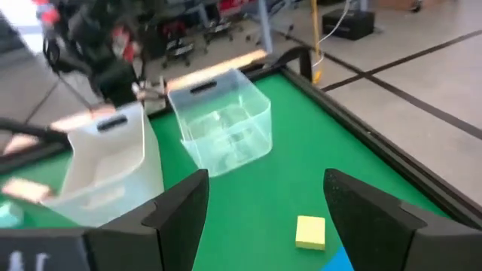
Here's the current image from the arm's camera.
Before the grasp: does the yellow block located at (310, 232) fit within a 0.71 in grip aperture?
No.

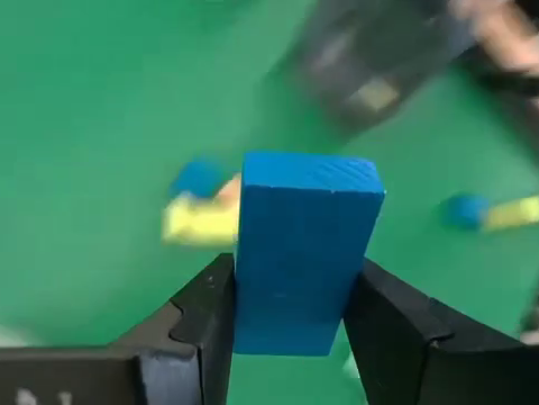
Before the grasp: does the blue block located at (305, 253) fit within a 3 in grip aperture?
Yes.

